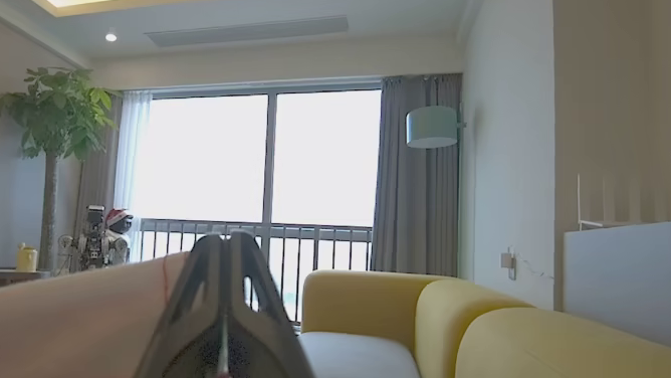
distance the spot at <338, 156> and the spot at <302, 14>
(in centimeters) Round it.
106 centimeters.

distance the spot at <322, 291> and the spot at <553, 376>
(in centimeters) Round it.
190 centimeters.

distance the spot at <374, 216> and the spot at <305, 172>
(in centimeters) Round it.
60 centimeters.

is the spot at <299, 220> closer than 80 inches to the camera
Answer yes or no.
No.

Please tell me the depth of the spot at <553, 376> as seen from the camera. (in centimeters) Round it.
85 centimeters.

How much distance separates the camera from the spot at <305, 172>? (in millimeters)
3811 millimeters.

